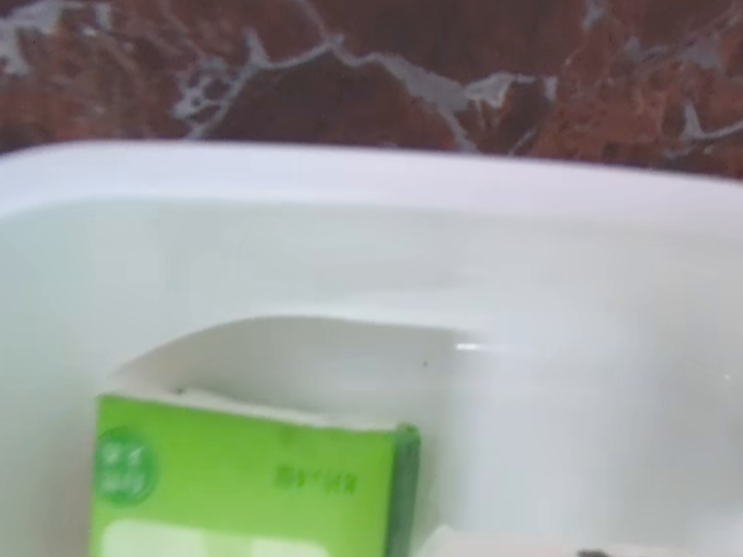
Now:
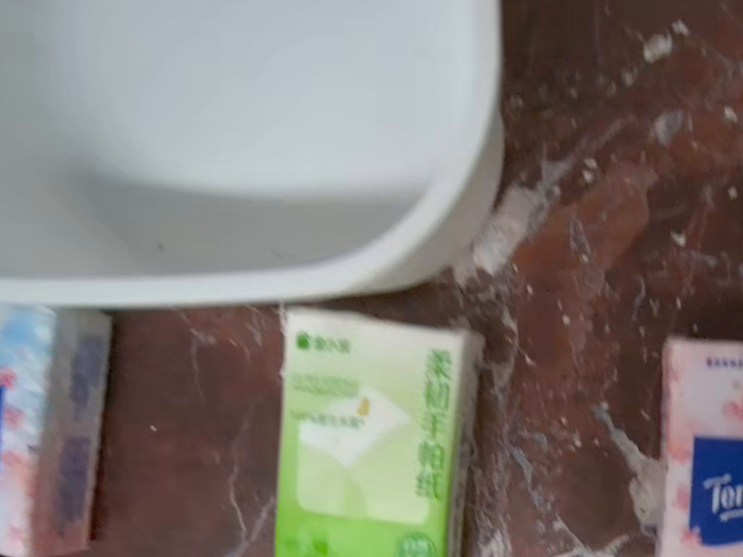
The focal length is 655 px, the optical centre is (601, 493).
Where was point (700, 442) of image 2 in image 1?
out of view
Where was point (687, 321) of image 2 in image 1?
out of view
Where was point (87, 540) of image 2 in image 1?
out of view
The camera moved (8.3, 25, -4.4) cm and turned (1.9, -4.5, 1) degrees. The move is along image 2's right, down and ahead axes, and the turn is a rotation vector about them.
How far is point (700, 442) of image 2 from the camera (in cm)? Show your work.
Match in image 1: out of view, so can't triangulate
Depth by eye: about 18.8 cm
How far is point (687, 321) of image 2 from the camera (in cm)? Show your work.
Match in image 1: out of view, so can't triangulate
Depth by eye: about 21.2 cm
